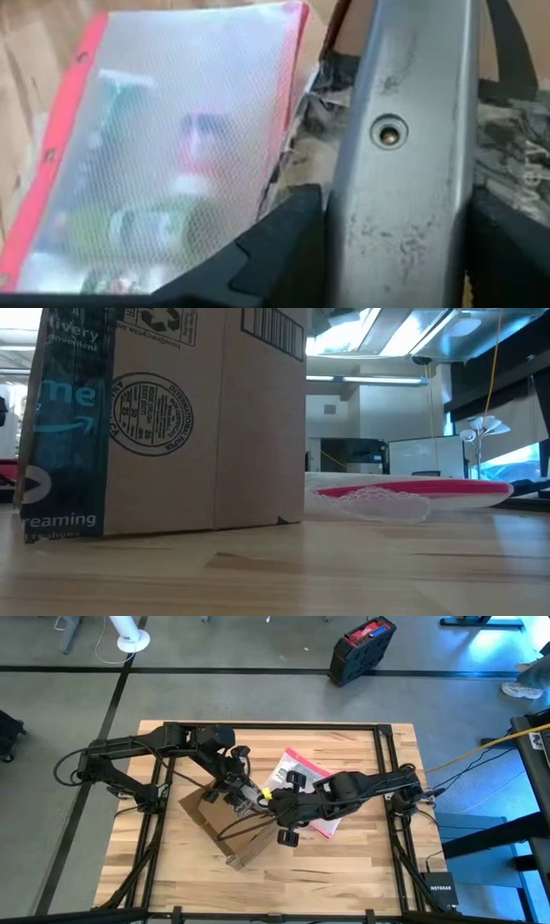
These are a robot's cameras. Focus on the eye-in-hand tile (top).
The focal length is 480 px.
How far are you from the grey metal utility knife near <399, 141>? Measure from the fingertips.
about 0.019 m
